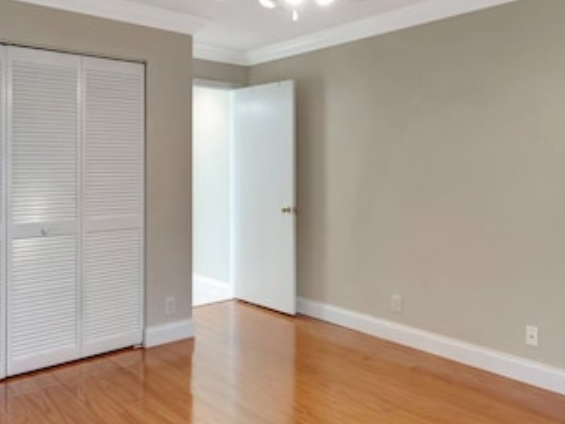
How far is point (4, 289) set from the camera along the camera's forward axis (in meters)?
3.22

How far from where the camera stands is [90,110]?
3473mm

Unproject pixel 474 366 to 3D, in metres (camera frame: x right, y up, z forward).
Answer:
(1.25, -1.00, 3.53)

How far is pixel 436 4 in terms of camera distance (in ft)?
11.5

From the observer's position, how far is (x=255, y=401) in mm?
3013

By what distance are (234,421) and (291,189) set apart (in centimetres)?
225

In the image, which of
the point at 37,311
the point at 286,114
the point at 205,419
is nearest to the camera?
the point at 205,419

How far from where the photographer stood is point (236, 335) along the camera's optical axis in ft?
13.7

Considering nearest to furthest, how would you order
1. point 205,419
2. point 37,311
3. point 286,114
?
point 205,419
point 37,311
point 286,114

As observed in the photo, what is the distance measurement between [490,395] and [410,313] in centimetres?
90

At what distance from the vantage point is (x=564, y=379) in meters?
3.12

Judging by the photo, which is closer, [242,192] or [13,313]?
[13,313]

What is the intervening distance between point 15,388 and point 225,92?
11.1 feet

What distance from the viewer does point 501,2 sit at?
10.5 feet

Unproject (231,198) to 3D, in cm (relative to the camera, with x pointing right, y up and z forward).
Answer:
(-52, 15, 530)

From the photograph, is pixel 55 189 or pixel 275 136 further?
pixel 275 136

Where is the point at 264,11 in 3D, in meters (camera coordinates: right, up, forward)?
(-0.14, 1.47, 3.71)

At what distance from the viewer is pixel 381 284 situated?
411cm

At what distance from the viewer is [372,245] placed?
416 cm

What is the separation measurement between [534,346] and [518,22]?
6.46 ft

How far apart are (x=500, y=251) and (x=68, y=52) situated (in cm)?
306

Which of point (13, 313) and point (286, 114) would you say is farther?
point (286, 114)

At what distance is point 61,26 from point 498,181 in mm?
2973
